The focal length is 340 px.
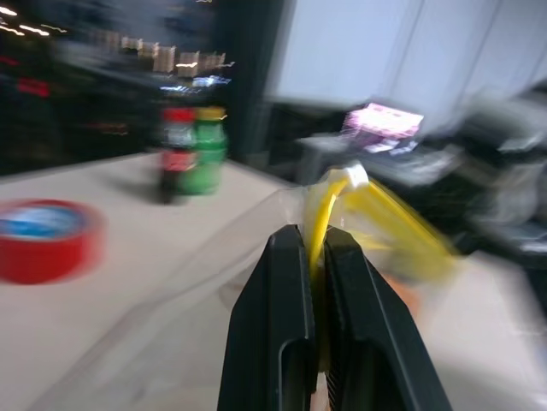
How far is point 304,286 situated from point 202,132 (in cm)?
53.1

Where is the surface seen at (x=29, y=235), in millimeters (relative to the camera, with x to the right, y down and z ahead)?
(-256, 27, 349)

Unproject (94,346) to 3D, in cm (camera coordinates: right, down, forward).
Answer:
(-15.5, 11.8, 28.8)

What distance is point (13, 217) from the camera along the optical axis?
361mm

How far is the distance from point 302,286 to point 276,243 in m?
0.015

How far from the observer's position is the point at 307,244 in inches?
3.13

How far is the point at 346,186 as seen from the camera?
0.098 metres

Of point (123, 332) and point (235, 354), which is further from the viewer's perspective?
point (123, 332)

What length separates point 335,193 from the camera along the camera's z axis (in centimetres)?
9.3

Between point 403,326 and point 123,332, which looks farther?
point 123,332

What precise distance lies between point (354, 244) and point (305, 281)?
0.057 ft

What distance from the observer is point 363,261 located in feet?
0.238

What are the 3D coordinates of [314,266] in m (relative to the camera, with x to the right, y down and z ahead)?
(0.009, 0.013, 0.076)

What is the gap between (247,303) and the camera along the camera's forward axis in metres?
0.066

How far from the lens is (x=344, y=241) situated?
7.9 cm

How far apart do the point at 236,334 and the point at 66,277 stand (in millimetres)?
365

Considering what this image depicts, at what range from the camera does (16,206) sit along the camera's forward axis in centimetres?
37.5

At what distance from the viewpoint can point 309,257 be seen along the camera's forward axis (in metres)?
0.077

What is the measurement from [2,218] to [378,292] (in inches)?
16.60
